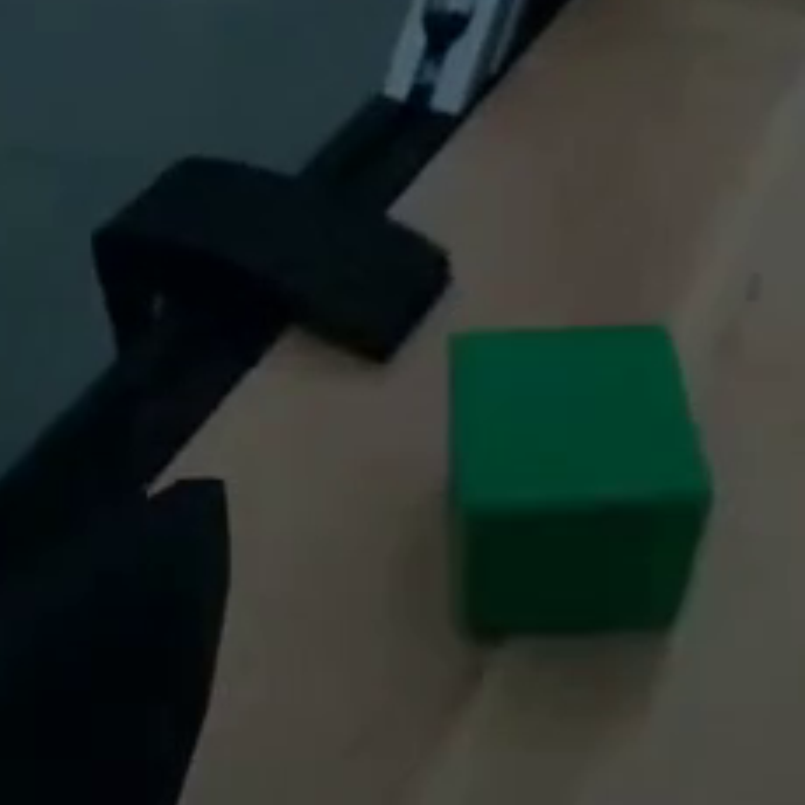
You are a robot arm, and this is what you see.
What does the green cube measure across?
3.1 cm

